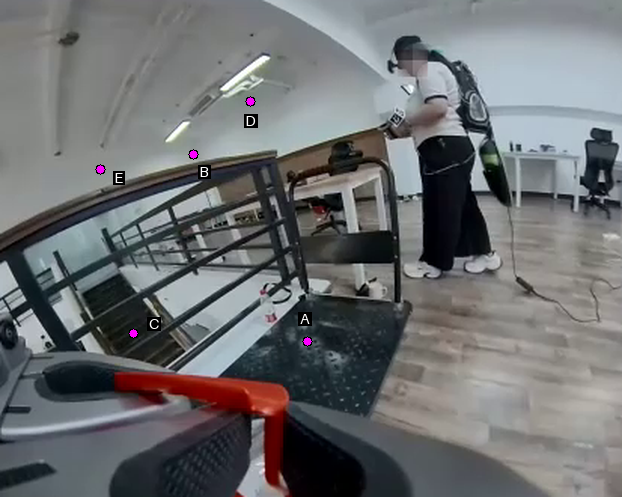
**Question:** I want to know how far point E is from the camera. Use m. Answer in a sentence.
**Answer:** The distance from the camera to point E is 4.20 m.

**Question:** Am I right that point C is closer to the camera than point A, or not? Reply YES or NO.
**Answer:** NO

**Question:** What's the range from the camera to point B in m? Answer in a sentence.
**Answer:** The image puts point B at a depth of 6.39 m.

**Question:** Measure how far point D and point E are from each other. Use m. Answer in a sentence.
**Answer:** Going straight from point D to point E covers 4.04 m.

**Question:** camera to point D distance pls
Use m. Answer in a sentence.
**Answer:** In camera coordinates, point D has a depth of 4.98 m.

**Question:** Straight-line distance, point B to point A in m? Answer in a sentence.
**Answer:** Point B and point A sit about 7.35 m from each other.

